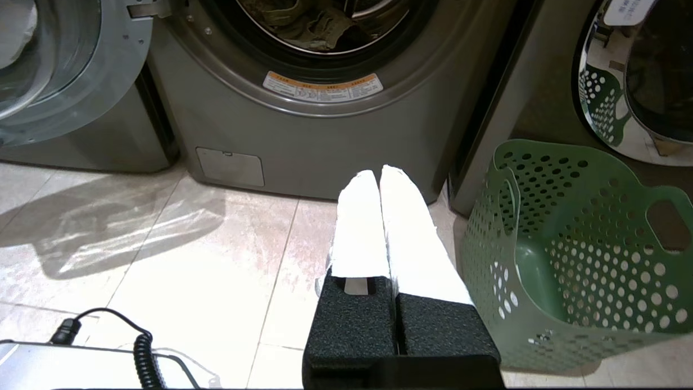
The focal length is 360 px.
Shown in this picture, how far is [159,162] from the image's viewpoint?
1003mm

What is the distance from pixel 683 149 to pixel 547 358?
1.588ft

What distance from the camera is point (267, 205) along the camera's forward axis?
987 millimetres

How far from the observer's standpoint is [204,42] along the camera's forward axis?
0.712 meters

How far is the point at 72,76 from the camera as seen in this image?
60.6 cm

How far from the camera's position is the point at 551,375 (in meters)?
0.753

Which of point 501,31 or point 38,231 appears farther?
point 38,231

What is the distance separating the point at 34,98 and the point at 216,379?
56.2 centimetres

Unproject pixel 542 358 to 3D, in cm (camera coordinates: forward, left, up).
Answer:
(66.2, -35.8, -29.9)

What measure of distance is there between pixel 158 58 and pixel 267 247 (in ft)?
1.560

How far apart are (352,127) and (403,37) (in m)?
0.212

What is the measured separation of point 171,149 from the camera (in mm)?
1007

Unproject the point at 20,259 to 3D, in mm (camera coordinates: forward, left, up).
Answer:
(844, 755, -151)

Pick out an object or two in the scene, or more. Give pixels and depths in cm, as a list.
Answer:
- laundry basket (571, 255): 82.3 cm

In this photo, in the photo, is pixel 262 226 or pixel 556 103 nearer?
pixel 556 103

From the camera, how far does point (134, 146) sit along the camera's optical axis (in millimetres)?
946

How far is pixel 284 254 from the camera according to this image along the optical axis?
2.941ft
